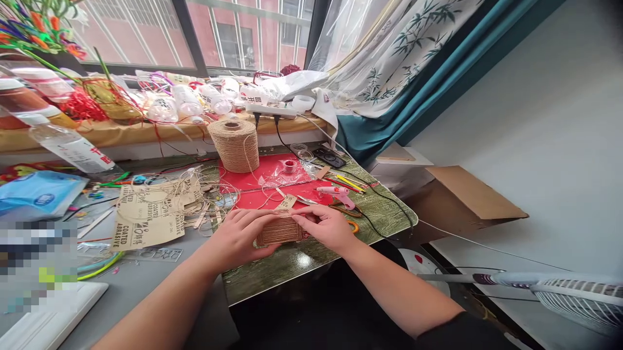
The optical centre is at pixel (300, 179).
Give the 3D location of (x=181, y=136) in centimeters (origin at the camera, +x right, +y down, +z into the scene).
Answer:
(-35.6, -17.0, 46.1)

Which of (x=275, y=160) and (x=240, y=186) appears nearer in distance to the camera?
(x=240, y=186)

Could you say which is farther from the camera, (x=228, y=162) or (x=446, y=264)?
(x=446, y=264)

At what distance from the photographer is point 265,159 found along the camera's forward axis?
60.9 centimetres

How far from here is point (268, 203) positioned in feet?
1.50

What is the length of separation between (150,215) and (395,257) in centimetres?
75.0

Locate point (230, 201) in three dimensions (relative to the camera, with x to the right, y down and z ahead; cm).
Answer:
(-20.5, 9.0, 45.1)

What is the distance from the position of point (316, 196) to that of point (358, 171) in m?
0.26

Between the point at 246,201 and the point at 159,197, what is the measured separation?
0.23m

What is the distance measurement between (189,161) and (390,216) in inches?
28.65

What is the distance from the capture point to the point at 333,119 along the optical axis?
611mm

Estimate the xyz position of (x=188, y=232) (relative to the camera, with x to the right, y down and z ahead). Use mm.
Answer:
(-271, 173, 373)

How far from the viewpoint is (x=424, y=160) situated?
86.5 centimetres

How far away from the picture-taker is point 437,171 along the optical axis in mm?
850

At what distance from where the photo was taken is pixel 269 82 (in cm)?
63.8

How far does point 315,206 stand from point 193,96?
1.815 ft

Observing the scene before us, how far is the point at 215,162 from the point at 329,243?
0.53 m

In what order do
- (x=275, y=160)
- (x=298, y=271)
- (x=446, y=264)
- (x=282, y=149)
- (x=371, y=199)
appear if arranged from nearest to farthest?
(x=298, y=271), (x=371, y=199), (x=275, y=160), (x=282, y=149), (x=446, y=264)

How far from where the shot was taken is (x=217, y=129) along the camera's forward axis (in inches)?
15.76

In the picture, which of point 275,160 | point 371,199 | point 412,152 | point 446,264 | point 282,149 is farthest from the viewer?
point 446,264

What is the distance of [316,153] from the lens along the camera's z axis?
2.175 ft

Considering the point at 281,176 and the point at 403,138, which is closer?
the point at 281,176

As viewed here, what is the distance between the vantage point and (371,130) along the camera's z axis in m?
0.70
